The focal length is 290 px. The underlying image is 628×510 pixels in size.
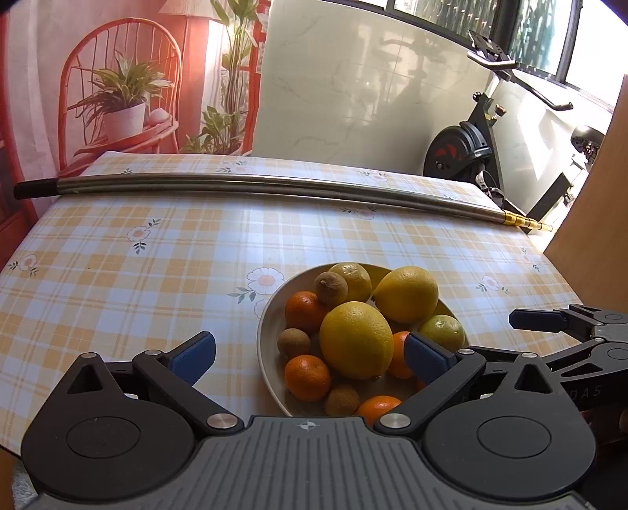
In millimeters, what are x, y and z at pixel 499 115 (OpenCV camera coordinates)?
(804, -637, 928)

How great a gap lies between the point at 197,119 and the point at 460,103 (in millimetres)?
1430

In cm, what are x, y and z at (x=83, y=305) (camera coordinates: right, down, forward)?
(-22.7, 3.9, 23.0)

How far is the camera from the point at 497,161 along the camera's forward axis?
98.7cm

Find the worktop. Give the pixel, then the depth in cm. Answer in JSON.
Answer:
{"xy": [117, 283], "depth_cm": 26.0}

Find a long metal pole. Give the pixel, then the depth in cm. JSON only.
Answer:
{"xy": [274, 188], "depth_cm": 42.1}

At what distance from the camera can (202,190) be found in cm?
40.5

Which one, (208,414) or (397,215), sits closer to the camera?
(208,414)

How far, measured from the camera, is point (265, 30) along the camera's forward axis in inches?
36.15

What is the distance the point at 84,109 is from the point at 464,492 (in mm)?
790

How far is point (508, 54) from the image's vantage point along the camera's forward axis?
3.691 ft

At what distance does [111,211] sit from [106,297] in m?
0.166

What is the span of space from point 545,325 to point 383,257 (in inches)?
8.53

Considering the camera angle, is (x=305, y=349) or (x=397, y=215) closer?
(x=305, y=349)

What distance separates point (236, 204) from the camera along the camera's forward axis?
0.399 metres

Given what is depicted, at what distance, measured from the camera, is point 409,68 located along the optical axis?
122.3cm

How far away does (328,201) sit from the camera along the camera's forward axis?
44.5 centimetres

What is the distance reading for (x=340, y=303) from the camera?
0.786ft

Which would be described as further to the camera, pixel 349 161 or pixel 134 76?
pixel 349 161
